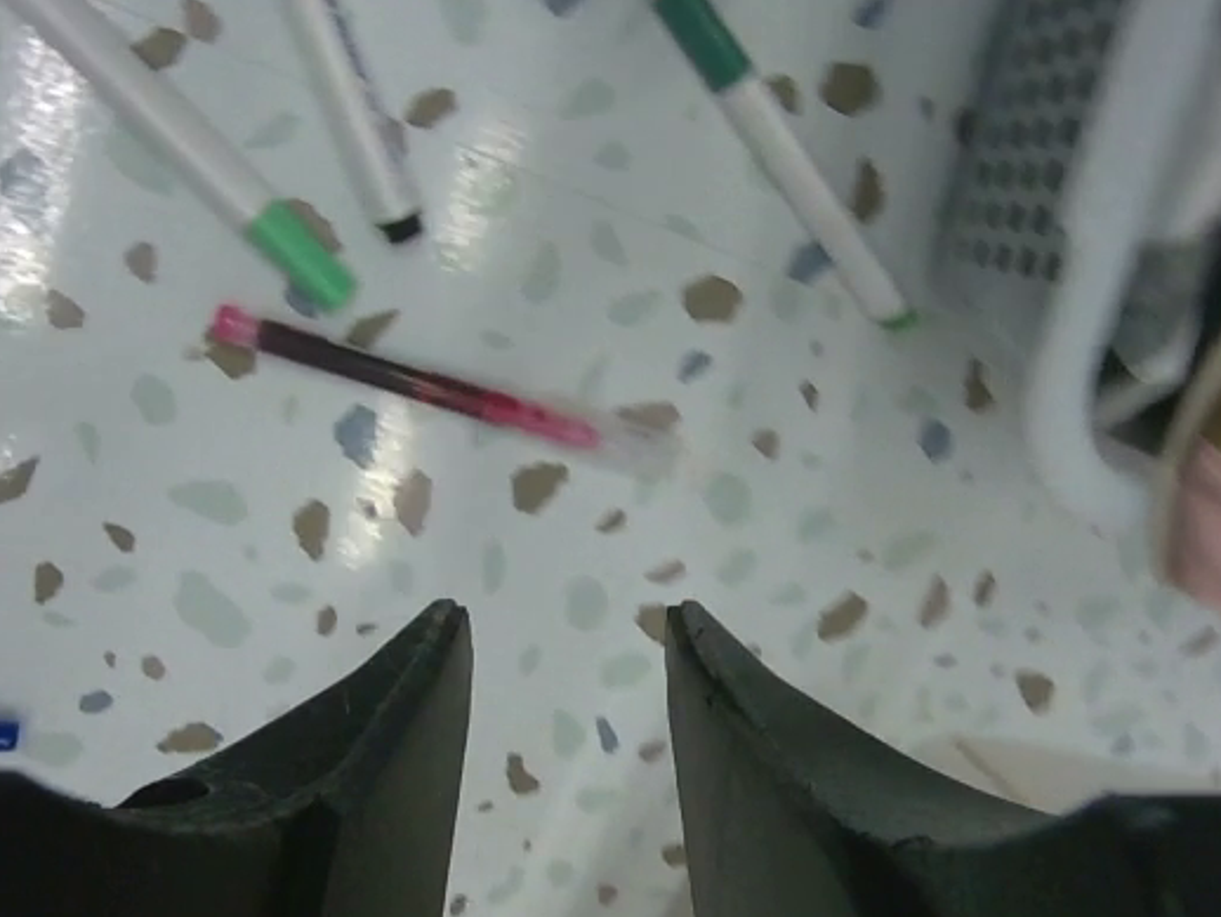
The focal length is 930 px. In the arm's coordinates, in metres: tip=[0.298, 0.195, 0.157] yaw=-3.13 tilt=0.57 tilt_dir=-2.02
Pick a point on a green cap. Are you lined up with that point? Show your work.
Green cap: pixel (682, 3)
Where the gripper would land: (442, 415)
Gap right in the image ~ 0.066 m
Gap up in the image ~ 0.107 m
Image right, in the arm's axes = (cos(yaw), sin(yaw)) = (cos(-3.13), sin(-3.13)) = (-1.000, -0.012)
Image up, in the arm's axes = (-sin(yaw), cos(yaw)) = (0.012, -1.000)
Move = gap right * image right + gap up * image up = 0.066 * (-1.000, -0.012) + 0.107 * (0.012, -1.000) = (-0.065, -0.108) m
Goal = tip + move = (0.298, 0.195) + (-0.065, -0.108) = (0.233, 0.087) m
Distance to move = sqrt((-0.065)**2 + (-0.108)**2) = 0.126 m
Lined up (within 0.02 m)? 0.126 >= 0.02, so no
